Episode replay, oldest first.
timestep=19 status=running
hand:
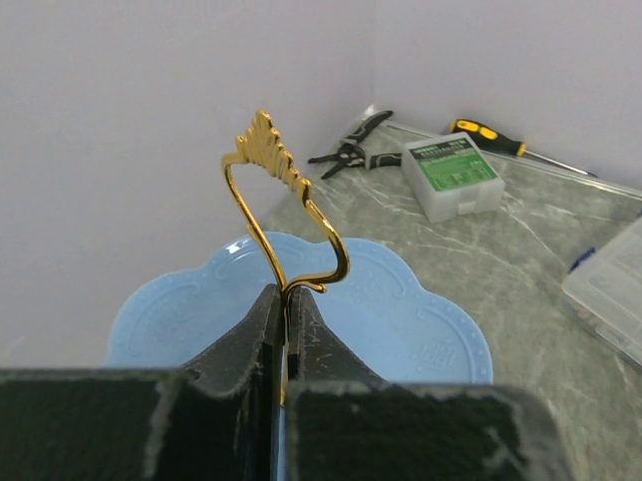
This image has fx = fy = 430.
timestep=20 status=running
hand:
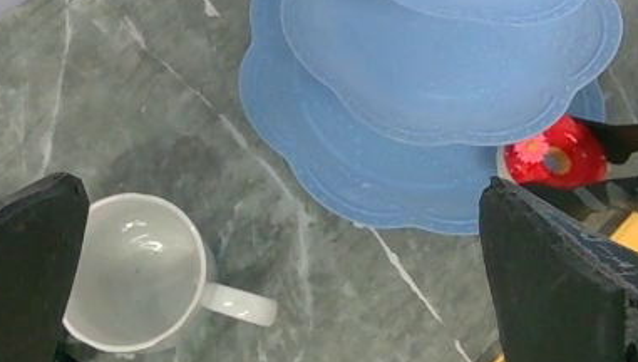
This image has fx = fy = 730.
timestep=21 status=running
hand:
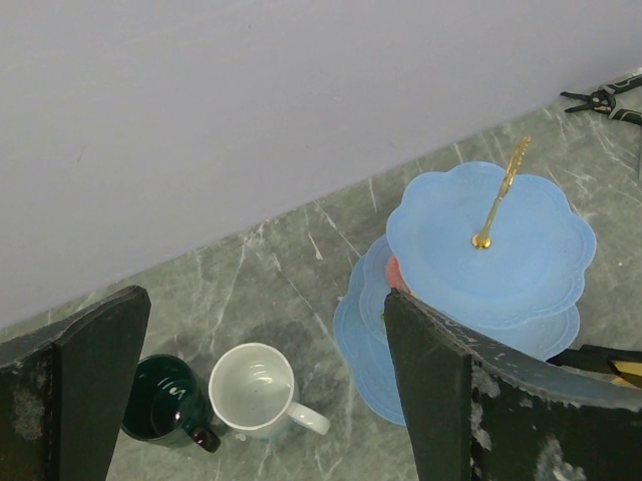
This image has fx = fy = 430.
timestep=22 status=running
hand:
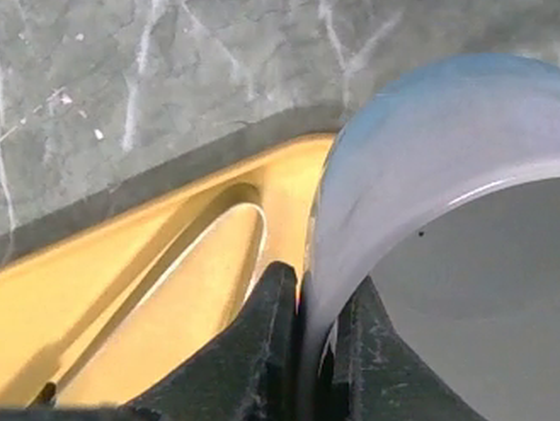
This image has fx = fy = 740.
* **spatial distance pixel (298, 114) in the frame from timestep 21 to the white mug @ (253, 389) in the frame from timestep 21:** 13 inches
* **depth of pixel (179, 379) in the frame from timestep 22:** 4 inches
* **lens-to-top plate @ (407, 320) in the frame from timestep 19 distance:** 7 inches
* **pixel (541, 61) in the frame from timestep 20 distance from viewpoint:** 16 inches
